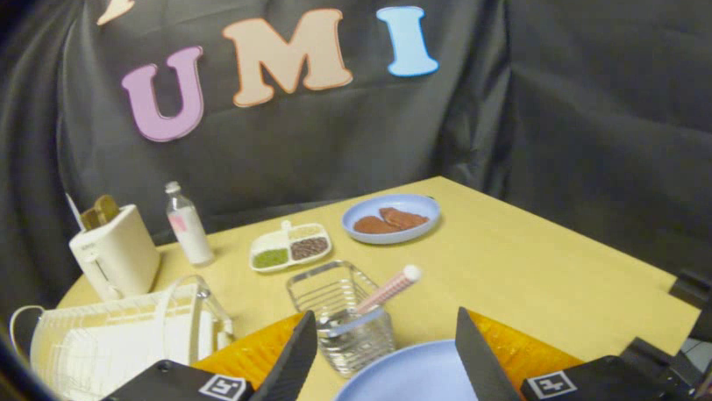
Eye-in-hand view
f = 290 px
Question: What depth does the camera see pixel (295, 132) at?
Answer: The camera is 0.875 meters from pixel (295, 132).

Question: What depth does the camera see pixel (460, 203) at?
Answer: The camera is 0.659 meters from pixel (460, 203).

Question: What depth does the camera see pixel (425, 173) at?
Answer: The camera is 0.988 meters from pixel (425, 173).

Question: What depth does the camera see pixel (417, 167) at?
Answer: The camera is 0.973 meters from pixel (417, 167).

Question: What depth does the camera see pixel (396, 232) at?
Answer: The camera is 0.562 meters from pixel (396, 232).

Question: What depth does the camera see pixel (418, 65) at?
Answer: The camera is 0.881 meters from pixel (418, 65).

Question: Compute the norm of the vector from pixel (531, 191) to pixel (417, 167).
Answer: 0.479 meters or so.

